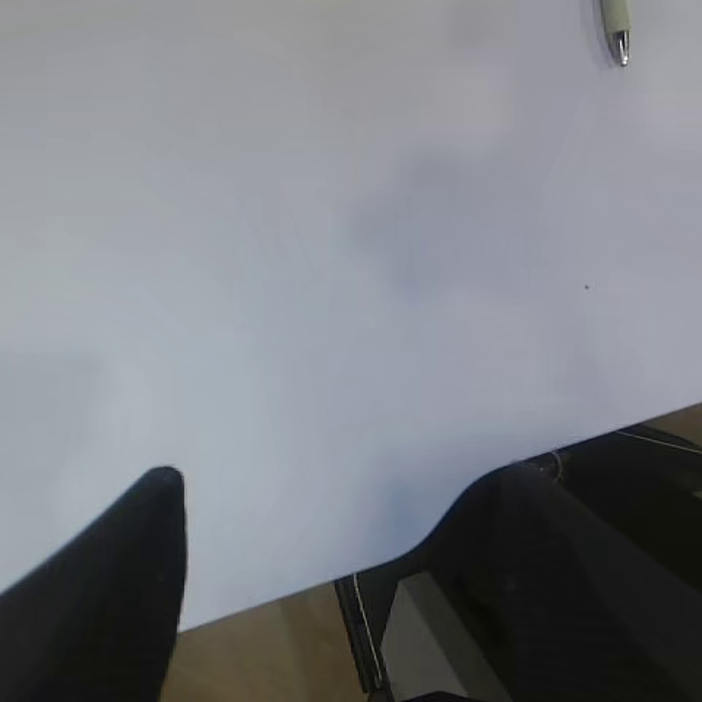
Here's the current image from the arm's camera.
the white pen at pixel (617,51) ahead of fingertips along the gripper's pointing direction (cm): 29
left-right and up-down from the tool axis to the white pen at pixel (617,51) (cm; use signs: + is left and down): (-14, -7)
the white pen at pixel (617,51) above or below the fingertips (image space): above
